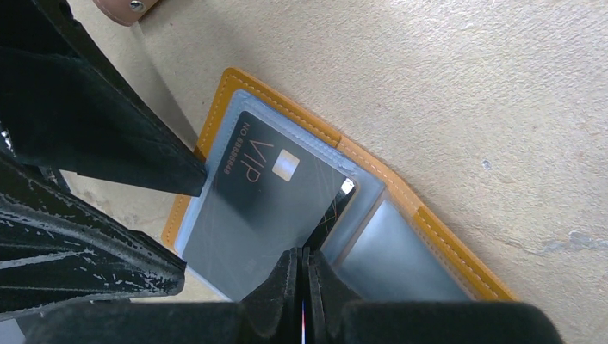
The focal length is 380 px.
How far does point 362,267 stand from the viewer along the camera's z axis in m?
0.142

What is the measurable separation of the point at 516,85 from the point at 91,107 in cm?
14.8

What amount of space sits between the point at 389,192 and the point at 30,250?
113 millimetres

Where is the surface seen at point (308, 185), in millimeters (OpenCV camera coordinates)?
(2, 5, 146)

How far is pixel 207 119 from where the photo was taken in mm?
168

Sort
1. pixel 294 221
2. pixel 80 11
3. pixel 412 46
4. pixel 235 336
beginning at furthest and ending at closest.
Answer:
pixel 80 11 > pixel 294 221 > pixel 412 46 > pixel 235 336

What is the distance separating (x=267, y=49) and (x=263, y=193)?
0.060 metres

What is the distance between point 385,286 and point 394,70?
0.080 metres

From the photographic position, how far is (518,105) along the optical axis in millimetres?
116

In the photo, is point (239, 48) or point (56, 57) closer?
point (56, 57)

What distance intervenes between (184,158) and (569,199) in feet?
0.466

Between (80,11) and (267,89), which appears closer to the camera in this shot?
(267,89)

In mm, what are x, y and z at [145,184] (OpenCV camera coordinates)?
(-70, 6, 166)

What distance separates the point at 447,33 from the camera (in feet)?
0.402

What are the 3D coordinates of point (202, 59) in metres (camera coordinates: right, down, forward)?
(-0.047, -0.052, 0.173)

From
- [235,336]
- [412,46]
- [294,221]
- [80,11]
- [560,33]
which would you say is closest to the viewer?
[235,336]

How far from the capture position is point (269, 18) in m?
0.153

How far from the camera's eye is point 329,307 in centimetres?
8.3

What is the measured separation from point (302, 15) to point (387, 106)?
0.049 meters

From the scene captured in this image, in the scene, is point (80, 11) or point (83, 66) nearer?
point (83, 66)

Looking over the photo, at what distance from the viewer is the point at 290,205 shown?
0.494 feet

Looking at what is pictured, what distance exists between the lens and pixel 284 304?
0.085 meters

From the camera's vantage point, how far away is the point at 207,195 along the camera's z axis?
168mm
